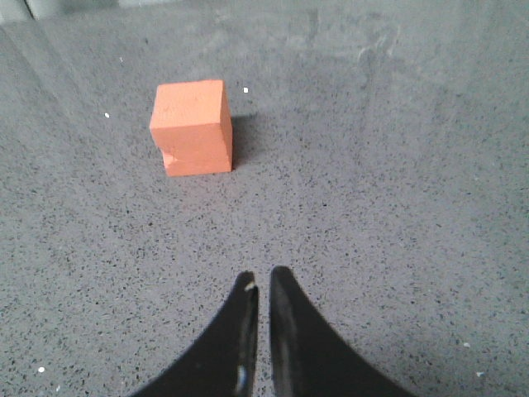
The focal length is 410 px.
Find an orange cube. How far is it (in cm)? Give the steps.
Pixel: (192, 119)
Endpoints: (187, 82), (194, 174)
Span in pixels = √((194 − 187)² + (174 − 82)²) = 92 px
Physical span ≈ 8.2 cm
Depth = focal length × physical span / span in pixels = 410 × 8.2 / 92 = 36.5 cm
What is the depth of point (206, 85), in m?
0.364
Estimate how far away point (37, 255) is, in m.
0.334
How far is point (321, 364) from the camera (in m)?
0.069
